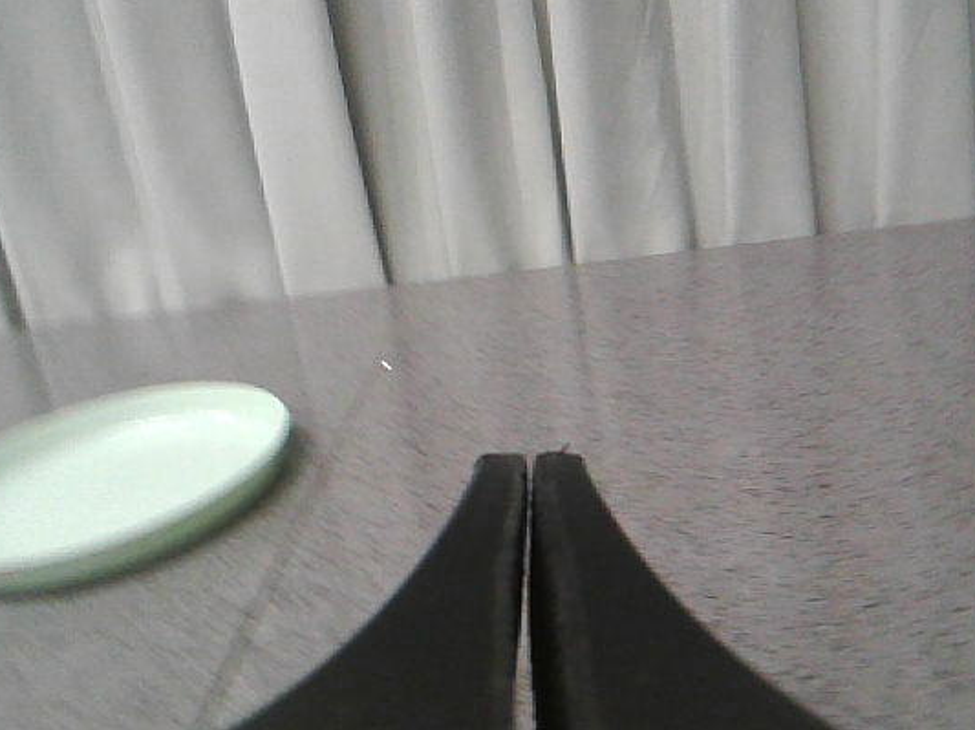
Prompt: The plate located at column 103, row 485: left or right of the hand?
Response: Left.

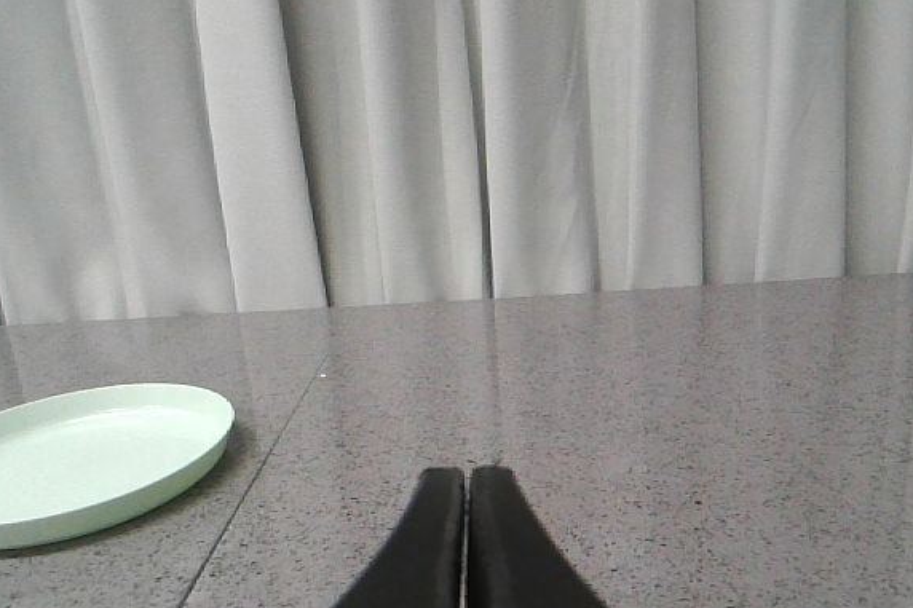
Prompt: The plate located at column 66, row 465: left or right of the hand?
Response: Left.

